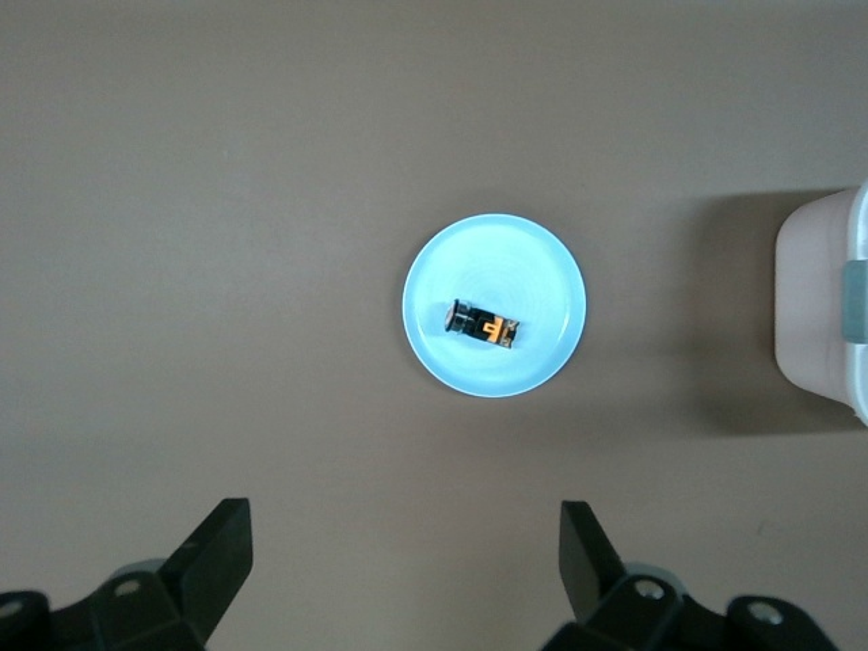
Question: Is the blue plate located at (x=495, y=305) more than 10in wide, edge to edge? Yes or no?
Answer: no

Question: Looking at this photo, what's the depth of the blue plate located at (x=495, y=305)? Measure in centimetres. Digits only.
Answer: 54.9

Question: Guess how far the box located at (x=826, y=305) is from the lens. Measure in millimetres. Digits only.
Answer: 454

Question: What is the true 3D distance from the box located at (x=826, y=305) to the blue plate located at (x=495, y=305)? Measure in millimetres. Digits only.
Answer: 295

